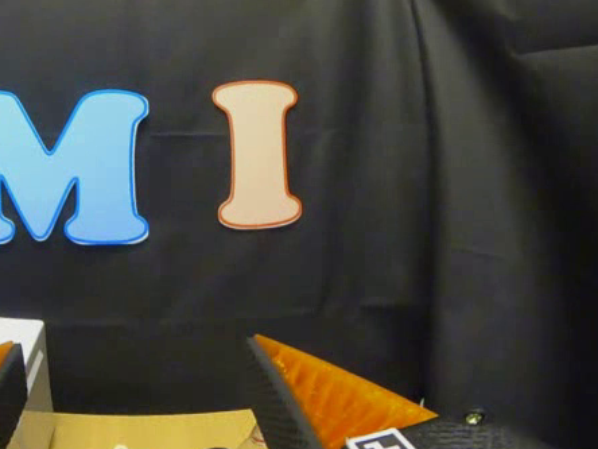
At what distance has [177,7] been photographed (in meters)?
0.79

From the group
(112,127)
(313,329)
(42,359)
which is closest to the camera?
(42,359)

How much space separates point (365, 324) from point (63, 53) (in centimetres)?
98.9

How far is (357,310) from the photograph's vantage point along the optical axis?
1.09 metres

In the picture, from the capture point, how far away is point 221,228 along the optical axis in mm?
884

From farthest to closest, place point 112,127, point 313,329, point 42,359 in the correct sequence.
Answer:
point 313,329 → point 112,127 → point 42,359

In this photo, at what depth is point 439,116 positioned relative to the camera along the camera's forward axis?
1.02m

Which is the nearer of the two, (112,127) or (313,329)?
(112,127)

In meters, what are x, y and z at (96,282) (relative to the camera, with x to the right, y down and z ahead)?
(-0.380, 0.136, 0.769)

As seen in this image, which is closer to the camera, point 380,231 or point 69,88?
point 69,88

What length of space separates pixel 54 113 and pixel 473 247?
38.32 inches

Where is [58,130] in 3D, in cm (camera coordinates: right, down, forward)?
(-43.9, -19.7, 69.9)

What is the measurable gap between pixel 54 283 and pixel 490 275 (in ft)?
3.12

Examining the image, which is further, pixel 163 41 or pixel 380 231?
pixel 380 231

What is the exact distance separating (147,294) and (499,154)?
0.85m

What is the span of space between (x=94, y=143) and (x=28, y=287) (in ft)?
1.14

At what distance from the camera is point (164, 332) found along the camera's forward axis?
2.782ft

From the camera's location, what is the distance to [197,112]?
83.7 cm

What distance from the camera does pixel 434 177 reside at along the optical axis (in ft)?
3.43

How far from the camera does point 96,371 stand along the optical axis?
79.0cm

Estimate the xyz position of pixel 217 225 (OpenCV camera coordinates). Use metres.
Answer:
(-0.165, 0.003, 0.879)

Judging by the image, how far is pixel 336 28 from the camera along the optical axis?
1.00m

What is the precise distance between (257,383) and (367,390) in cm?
3.9
